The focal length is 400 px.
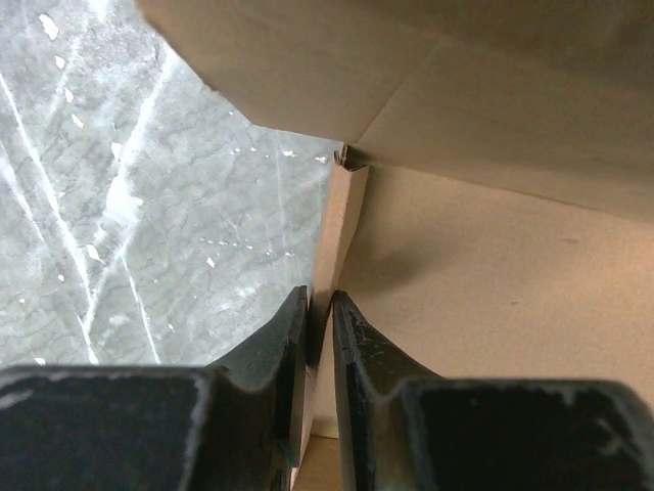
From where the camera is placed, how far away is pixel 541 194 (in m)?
0.144

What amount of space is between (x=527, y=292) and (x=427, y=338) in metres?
0.045

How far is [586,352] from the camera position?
0.170 metres

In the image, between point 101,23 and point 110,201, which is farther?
point 110,201

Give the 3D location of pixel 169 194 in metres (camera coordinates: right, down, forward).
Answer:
(-0.061, -0.021, 0.155)

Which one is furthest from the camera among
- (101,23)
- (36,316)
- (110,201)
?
(36,316)

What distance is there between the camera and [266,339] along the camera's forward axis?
95 millimetres

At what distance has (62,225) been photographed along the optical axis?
160 mm

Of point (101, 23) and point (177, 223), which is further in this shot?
point (177, 223)

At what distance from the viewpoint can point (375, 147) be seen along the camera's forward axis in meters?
0.129

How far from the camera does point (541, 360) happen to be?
17.3 cm

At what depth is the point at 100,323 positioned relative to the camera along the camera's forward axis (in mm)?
178

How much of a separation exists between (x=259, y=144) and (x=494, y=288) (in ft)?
0.357

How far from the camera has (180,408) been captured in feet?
0.109

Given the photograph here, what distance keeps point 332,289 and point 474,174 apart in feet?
0.207

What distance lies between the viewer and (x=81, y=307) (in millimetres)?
175

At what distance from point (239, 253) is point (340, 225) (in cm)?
5.3

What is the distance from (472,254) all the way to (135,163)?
13.4 centimetres

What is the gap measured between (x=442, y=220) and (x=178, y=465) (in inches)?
5.32

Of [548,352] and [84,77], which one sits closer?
[84,77]

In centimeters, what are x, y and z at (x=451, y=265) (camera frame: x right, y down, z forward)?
(5.0, 0.7, 15.8)

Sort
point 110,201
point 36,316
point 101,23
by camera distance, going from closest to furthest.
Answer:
point 101,23 → point 110,201 → point 36,316

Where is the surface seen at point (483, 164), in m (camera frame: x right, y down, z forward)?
(0.050, -0.027, 0.127)
